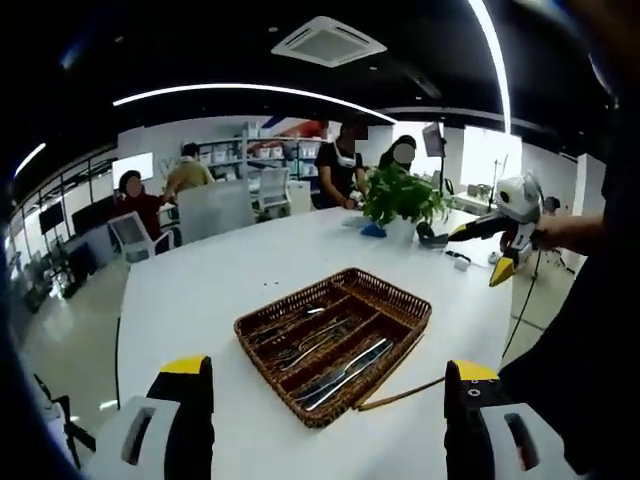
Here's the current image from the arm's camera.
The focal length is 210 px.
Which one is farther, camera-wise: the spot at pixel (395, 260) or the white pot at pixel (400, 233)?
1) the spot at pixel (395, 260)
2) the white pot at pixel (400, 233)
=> 2)
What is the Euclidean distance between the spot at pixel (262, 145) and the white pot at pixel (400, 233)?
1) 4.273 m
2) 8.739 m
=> 1)
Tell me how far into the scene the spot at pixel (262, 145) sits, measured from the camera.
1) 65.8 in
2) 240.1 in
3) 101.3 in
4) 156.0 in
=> 4)
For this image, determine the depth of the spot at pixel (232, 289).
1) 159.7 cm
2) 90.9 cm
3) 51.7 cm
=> 3)
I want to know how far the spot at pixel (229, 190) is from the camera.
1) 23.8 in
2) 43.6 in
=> 2)
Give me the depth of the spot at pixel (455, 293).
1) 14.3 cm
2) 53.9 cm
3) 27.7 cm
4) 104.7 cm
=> 2)
